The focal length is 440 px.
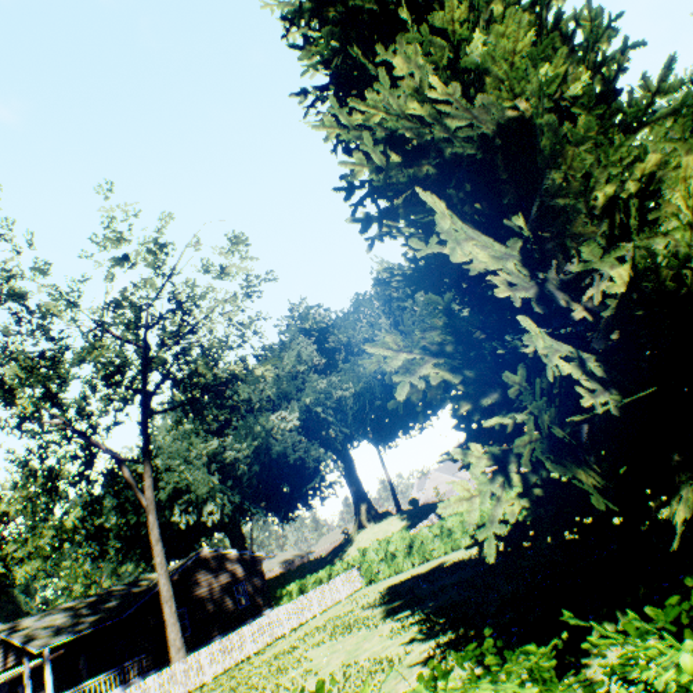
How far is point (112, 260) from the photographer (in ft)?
72.3

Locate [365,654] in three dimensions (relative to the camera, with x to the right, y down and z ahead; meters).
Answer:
(0.60, 8.60, 12.89)

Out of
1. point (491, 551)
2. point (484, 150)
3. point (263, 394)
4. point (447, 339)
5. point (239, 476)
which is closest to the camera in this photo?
point (491, 551)

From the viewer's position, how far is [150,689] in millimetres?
19258

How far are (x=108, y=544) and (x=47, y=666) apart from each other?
934 inches

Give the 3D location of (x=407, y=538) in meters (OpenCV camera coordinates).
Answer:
(4.03, 12.28, 29.07)

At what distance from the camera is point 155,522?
2412 cm

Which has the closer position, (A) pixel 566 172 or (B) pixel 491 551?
(A) pixel 566 172

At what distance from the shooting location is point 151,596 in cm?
3006

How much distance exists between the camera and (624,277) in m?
5.49

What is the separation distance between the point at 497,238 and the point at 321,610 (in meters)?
26.2

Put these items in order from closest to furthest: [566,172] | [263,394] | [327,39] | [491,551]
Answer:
[566,172], [491,551], [327,39], [263,394]

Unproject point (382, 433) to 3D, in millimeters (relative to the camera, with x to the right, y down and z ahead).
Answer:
(4683, 10691, 55756)

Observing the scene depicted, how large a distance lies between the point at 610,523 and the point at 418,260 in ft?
22.2

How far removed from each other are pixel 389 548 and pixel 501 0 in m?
28.9

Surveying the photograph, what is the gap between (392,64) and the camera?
10.0m

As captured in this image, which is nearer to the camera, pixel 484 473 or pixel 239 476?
pixel 484 473

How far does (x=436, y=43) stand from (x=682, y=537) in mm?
11747

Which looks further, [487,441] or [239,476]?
[239,476]

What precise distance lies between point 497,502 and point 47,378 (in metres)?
22.9

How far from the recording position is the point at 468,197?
8.05 metres

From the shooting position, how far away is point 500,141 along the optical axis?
7787 millimetres

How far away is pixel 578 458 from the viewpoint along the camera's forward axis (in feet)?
20.4
